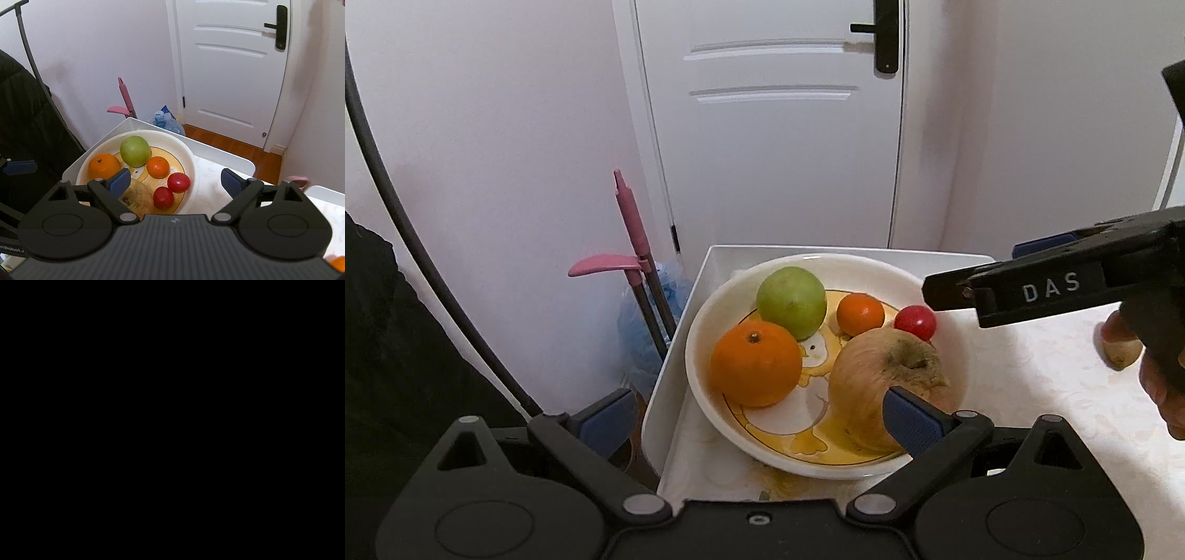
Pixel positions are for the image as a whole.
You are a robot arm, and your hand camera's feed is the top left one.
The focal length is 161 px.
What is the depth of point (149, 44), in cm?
91.5
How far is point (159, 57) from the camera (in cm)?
103.1
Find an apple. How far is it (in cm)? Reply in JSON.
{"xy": [135, 151], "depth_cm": 25.3}
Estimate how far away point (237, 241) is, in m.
0.04
